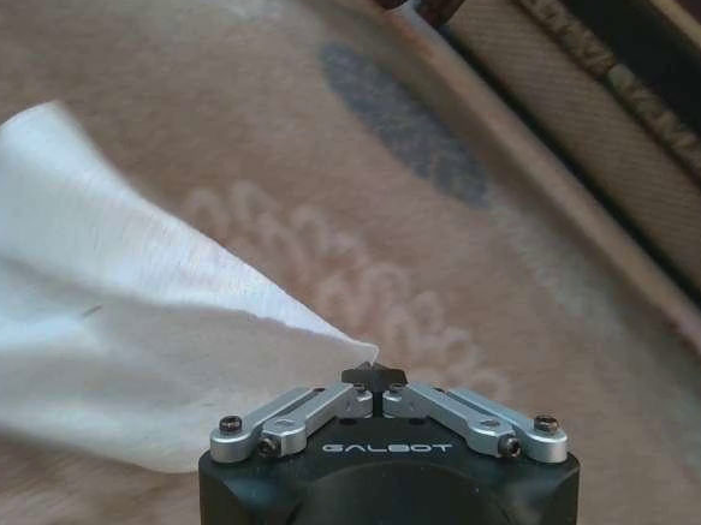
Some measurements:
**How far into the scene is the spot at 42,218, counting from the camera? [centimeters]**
approximately 21.1 centimeters

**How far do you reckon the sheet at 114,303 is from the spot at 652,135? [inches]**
approximately 68.3 inches

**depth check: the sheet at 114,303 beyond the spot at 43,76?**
no

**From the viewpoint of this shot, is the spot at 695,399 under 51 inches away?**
yes

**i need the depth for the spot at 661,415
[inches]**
approximately 25.8 inches

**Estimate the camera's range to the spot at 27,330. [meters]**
approximately 0.183 meters

